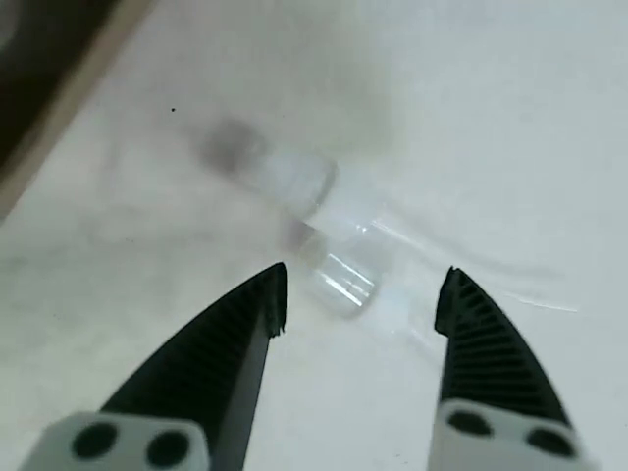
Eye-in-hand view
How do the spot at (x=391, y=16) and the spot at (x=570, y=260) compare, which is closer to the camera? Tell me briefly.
The spot at (x=391, y=16) is nearer the lens.

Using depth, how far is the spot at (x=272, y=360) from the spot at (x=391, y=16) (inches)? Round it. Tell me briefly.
About 5 inches.

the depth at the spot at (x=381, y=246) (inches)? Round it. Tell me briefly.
The camera is 6 inches from the spot at (x=381, y=246).

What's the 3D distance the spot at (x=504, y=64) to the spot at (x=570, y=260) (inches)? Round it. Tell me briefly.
roughly 3 inches

